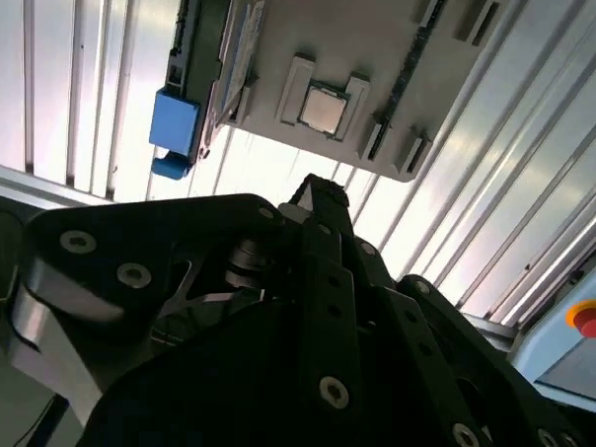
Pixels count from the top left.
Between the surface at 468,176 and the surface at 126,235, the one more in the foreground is the surface at 126,235.
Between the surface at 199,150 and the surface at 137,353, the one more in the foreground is the surface at 137,353.
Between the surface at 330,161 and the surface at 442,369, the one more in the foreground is the surface at 442,369.
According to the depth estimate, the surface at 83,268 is 7 cm from the camera.
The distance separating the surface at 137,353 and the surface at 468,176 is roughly 36 cm.
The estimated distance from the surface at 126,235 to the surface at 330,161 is 30 cm.
